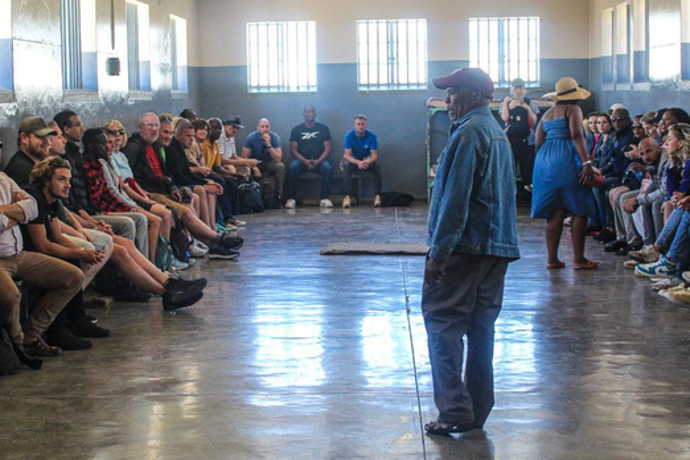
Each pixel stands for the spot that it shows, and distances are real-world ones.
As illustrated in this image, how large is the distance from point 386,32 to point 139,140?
298 inches

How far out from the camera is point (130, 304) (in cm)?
827

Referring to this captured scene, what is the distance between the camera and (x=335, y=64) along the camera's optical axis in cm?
1744

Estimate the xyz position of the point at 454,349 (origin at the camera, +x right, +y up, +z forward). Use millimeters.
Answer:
(443, -487, 4773)

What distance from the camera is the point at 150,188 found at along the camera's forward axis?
1053 cm

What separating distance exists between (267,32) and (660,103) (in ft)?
22.4

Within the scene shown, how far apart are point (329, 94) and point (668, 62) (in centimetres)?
626

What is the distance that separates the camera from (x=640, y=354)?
645 centimetres

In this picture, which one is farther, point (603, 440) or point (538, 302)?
point (538, 302)

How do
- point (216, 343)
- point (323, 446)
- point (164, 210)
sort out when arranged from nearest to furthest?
point (323, 446) < point (216, 343) < point (164, 210)

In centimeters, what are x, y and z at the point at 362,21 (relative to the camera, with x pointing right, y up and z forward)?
(26, 309, 1744)

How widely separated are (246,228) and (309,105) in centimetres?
451

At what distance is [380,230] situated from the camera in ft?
42.5

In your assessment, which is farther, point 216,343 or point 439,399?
point 216,343

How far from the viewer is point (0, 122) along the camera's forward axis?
316 inches

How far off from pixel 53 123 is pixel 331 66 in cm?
974

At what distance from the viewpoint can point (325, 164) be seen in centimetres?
1674

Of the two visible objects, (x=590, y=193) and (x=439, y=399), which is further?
(x=590, y=193)

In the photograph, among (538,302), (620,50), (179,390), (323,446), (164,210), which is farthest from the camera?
(620,50)

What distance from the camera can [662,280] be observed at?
8.70 m

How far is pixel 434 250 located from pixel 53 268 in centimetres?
281

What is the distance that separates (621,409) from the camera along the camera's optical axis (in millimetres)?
5286

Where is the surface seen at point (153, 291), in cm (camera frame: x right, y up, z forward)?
(-130, -42, 791)
